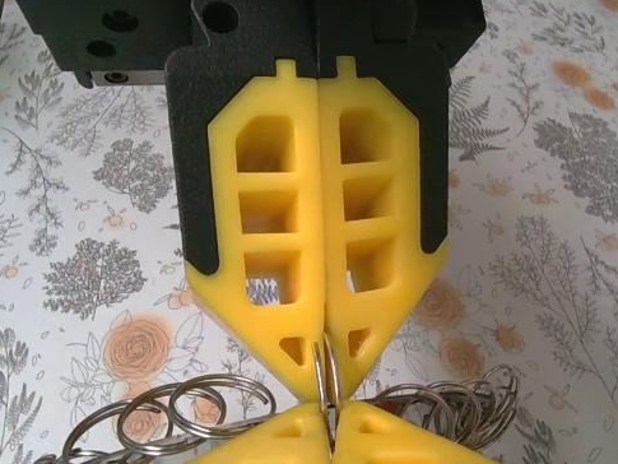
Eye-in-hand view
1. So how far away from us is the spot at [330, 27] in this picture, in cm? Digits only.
9.2
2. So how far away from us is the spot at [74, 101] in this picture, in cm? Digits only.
41.6
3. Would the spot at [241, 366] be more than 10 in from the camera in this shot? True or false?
True
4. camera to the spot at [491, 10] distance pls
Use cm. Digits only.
55.9
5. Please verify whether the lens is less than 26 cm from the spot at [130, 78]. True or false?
True
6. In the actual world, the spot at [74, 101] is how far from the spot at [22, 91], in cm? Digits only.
4.4
